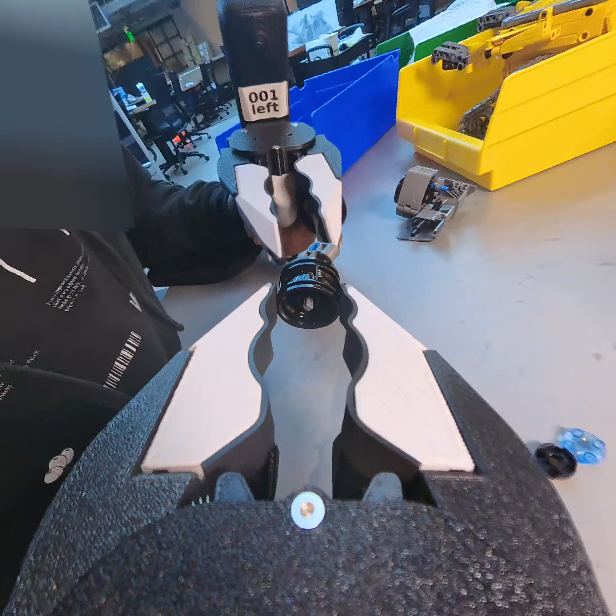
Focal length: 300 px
From the camera, how far is point (546, 334)? [centimeters] Leave out the unit.
18.8

From the camera, how far is point (589, 550)? [centimeters] Leave out the unit.
11.8

From the camera, how far is point (442, 14)? [centimeters] Leave out the unit.
58.3

From the camera, how far is point (351, 435)? [centimeters] Leave out the unit.
7.4

